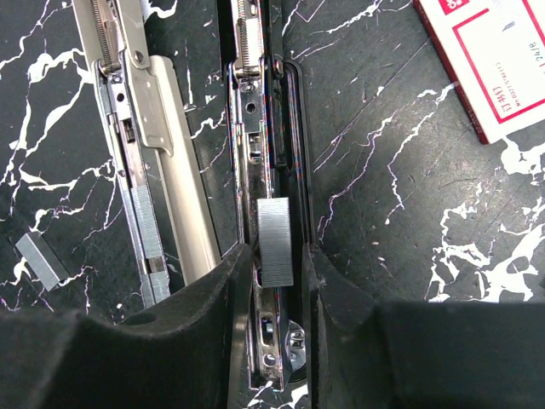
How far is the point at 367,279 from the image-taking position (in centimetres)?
17.3

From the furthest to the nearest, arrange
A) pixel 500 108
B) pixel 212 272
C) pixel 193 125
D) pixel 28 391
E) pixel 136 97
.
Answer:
1. pixel 193 125
2. pixel 136 97
3. pixel 500 108
4. pixel 212 272
5. pixel 28 391

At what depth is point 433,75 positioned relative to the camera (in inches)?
6.09

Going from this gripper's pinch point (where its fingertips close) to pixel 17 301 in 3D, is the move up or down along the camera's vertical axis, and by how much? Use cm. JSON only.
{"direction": "down", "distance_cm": 4.3}

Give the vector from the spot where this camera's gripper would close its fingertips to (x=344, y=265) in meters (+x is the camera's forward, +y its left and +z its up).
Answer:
(0.027, -0.034, -0.010)

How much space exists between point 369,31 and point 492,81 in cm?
5.6

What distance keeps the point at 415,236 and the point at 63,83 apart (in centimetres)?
20.7

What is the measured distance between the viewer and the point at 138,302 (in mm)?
216

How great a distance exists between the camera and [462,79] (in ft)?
0.467

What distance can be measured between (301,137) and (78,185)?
0.137 meters

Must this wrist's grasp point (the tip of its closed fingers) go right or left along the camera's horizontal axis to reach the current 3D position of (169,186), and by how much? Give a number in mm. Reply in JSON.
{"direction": "left", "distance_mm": 50}

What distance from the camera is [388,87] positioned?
161mm

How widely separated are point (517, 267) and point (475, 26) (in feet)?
0.332

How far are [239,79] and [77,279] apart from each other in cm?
16.1

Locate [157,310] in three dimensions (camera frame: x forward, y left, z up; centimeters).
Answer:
(8.2, 2.5, -2.3)

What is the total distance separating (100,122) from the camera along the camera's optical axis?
211mm

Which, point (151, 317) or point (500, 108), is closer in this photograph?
point (151, 317)

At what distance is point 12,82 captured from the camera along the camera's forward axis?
22.6cm

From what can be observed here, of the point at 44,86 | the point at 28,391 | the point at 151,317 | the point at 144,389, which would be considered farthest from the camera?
the point at 44,86

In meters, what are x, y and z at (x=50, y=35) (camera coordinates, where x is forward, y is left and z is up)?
(0.214, 0.124, 0.095)

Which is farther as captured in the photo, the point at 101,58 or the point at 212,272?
the point at 101,58

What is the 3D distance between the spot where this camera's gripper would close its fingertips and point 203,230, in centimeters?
5.6

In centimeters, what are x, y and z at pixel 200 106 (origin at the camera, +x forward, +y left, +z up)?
(19.0, 3.6, 5.0)

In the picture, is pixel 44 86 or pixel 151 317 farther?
pixel 44 86

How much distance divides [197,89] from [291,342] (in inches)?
5.16

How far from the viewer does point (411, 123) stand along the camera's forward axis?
0.159 meters

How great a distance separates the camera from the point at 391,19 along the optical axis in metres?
0.157
